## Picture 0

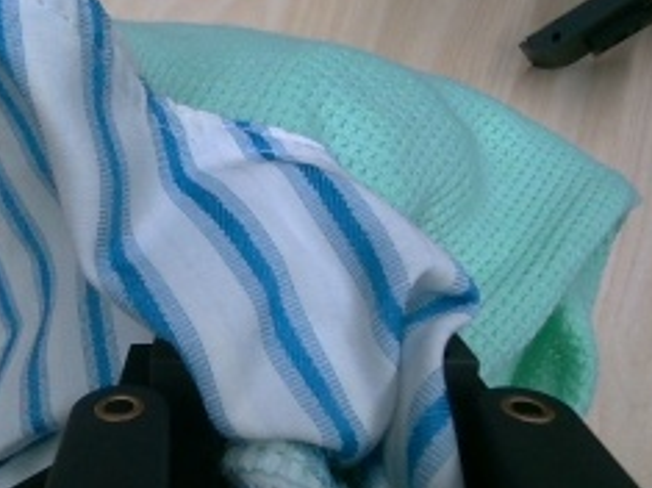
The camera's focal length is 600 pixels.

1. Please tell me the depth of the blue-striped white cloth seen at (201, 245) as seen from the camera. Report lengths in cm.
8.2 cm
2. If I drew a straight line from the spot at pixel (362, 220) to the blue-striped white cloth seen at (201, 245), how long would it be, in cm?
2.3 cm
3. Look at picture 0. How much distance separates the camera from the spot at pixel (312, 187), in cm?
8.8 cm
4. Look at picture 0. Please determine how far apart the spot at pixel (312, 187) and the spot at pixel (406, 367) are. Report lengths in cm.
2.8 cm
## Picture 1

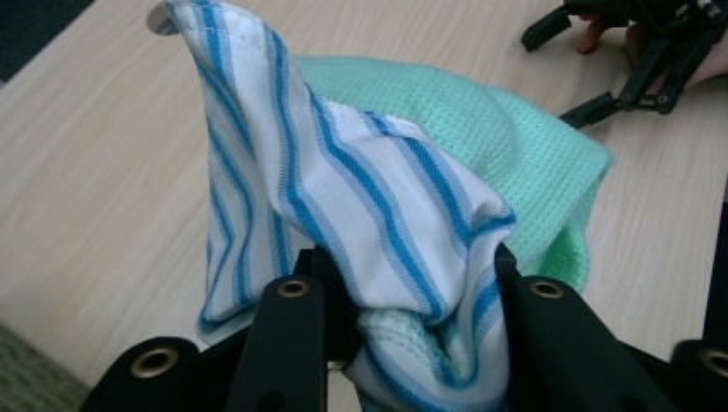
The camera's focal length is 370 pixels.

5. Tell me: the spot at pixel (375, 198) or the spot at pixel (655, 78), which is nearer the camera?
The spot at pixel (375, 198)
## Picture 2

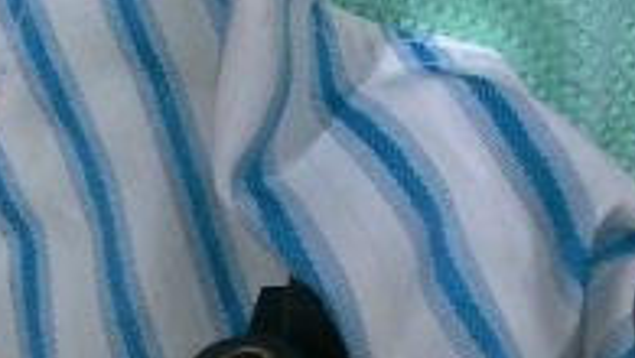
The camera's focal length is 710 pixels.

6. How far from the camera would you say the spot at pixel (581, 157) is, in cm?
7.9 cm
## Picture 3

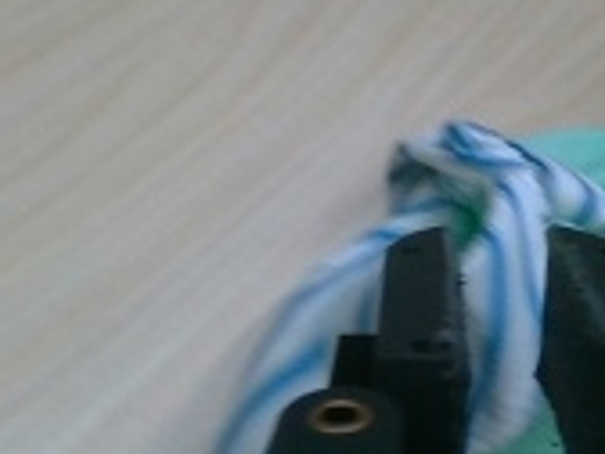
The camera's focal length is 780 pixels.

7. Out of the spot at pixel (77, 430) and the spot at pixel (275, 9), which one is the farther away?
The spot at pixel (275, 9)
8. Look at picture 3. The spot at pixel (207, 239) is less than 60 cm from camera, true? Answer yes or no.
Yes
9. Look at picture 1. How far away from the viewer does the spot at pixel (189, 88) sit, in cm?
33.7 cm
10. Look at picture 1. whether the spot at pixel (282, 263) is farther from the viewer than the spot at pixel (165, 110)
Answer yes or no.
No
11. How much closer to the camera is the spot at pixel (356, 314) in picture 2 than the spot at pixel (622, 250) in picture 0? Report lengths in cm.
15.0 cm
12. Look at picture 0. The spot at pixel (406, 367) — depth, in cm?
8.0 cm
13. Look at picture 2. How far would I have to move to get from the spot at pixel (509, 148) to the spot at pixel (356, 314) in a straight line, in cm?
2.6 cm
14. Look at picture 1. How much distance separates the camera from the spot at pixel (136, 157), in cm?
31.1 cm
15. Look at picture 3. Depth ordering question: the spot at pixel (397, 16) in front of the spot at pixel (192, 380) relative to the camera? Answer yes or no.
No
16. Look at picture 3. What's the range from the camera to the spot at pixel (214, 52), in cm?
28.3 cm
